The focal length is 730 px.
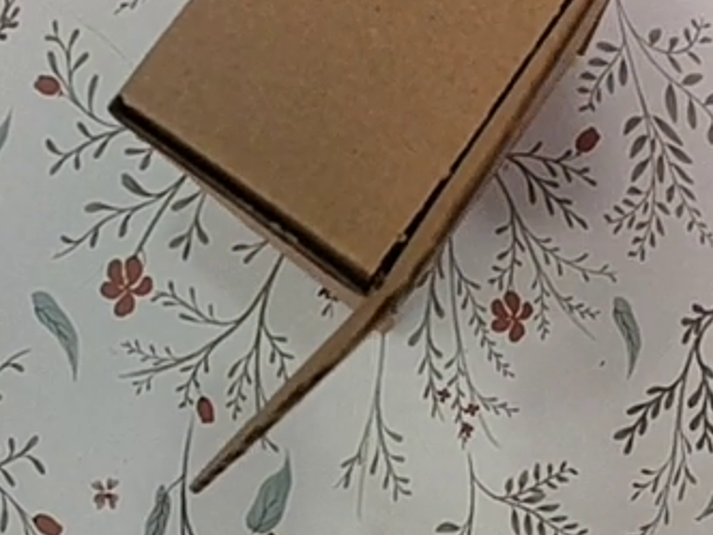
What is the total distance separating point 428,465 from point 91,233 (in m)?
0.133

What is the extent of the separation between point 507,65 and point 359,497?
0.478 feet

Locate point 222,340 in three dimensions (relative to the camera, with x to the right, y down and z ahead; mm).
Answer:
(-42, 23, 227)

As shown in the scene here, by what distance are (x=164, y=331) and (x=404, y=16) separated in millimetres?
138

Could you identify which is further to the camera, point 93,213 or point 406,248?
point 93,213

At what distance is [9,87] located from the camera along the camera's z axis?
0.237 m

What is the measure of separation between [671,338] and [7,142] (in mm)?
235

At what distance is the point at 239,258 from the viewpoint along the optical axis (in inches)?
9.02

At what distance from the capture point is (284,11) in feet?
0.428

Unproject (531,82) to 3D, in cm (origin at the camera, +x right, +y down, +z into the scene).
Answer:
(3.2, -3.3, 12.6)

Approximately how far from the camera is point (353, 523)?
22.0 cm

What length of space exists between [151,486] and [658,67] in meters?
0.220

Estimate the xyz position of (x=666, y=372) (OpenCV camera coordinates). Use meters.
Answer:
(0.101, 0.033, 0.222)

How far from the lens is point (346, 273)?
0.123 meters

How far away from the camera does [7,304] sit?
0.230 m

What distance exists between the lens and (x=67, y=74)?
237 mm

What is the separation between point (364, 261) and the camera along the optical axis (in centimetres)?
12.2

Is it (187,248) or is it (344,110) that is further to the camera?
(187,248)

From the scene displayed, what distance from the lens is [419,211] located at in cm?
12.4

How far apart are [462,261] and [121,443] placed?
0.124m

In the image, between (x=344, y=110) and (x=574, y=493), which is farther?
(x=574, y=493)
